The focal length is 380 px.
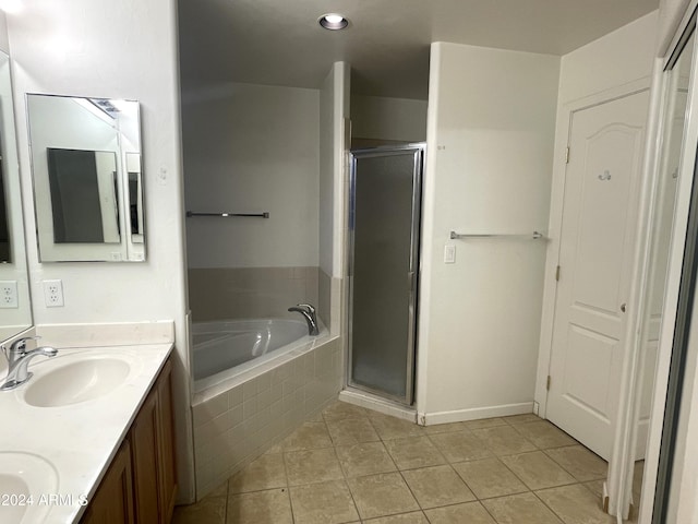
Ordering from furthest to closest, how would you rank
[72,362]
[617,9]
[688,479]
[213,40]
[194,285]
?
[194,285]
[213,40]
[617,9]
[72,362]
[688,479]

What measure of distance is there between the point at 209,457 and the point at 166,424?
1.33 feet

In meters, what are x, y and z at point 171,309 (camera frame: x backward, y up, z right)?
(-1.72, -0.21, -0.80)

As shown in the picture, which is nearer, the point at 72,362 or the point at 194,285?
the point at 72,362

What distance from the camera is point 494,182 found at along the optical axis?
2.42 meters

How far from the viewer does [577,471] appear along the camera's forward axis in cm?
210

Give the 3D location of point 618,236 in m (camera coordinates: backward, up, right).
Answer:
(-2.06, 0.14, 1.46)

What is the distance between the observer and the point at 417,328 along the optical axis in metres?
2.59

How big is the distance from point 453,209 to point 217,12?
5.48ft

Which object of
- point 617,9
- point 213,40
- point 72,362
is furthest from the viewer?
point 213,40

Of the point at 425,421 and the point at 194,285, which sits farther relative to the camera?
the point at 194,285

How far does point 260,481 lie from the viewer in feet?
6.47

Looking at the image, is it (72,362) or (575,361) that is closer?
(72,362)

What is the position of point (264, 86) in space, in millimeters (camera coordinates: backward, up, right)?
(-3096, 1420, -685)

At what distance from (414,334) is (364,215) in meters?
0.90

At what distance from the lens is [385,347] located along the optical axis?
9.11ft

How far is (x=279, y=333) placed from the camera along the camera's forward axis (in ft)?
10.7

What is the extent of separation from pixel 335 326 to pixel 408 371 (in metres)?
0.60

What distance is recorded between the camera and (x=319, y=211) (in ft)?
10.8

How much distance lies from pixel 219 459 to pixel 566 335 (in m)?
2.17

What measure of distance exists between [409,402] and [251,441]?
1106 mm

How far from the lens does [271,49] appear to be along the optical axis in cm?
238

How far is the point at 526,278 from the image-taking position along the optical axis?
2553mm
